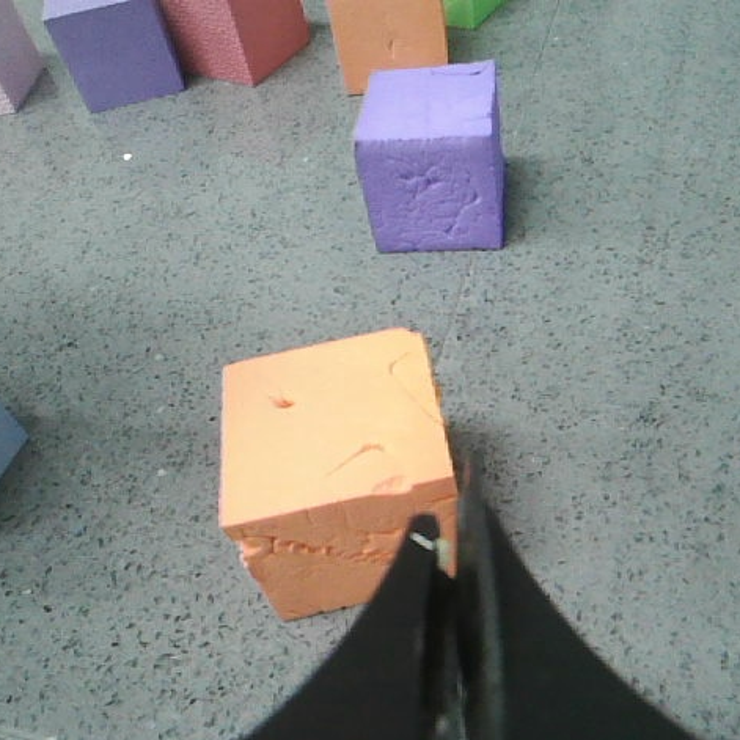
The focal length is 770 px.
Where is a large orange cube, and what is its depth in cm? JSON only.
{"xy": [335, 440], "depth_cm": 21.7}
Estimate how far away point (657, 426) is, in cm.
28.0
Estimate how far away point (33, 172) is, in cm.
44.7
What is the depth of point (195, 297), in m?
0.357
